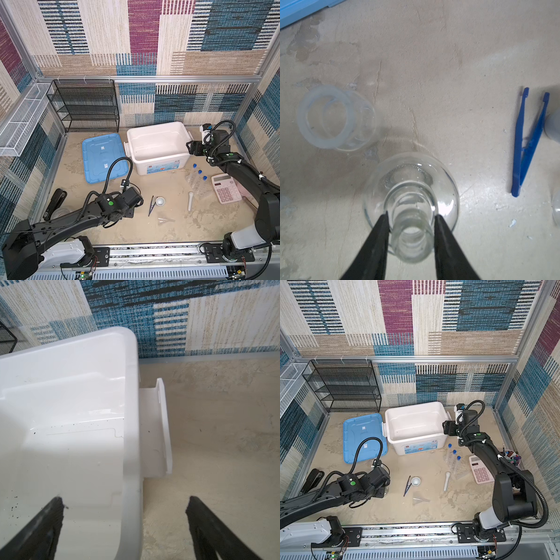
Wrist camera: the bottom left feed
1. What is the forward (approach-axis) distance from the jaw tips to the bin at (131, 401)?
roughly 7.1 cm
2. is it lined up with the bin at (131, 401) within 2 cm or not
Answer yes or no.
no
